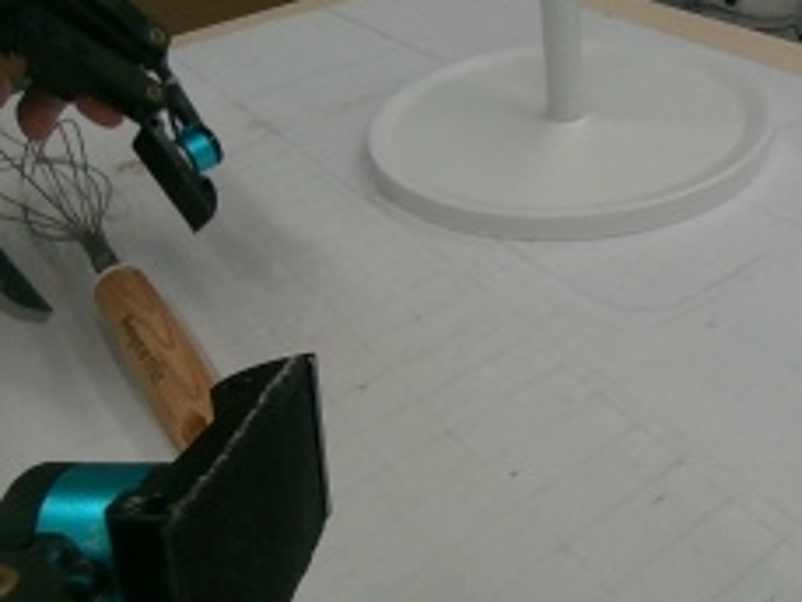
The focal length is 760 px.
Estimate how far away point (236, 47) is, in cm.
55.0
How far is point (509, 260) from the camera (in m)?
0.322
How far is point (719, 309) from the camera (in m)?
0.288
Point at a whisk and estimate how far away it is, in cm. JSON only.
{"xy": [36, 187], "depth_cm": 40.9}
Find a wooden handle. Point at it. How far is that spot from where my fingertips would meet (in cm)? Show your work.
Where the fingertips would meet: pixel (577, 414), depth ~ 11.2 cm
Wooden handle: pixel (155, 344), depth ~ 26.4 cm
Ahead = object depth - fingertip depth = 26.4 - 11.2 = 15.2 cm
Right of the fingertips ~ -13.5 cm
Down from the fingertips ~ -1.5 cm
Distance = sqrt(ahead**2 + right**2 + down**2) = sqrt(15.2**2 + (-13.5)**2 + (-1.5)**2) = 20.4 cm
